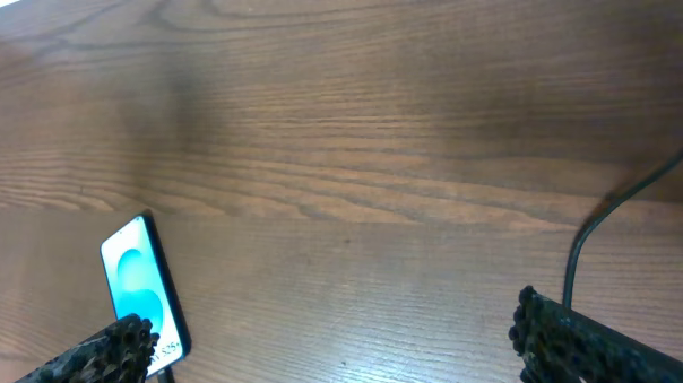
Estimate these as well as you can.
How far to the side of the end effector does the phone @ x=141, y=287 lie?
It's 18.0 cm left.
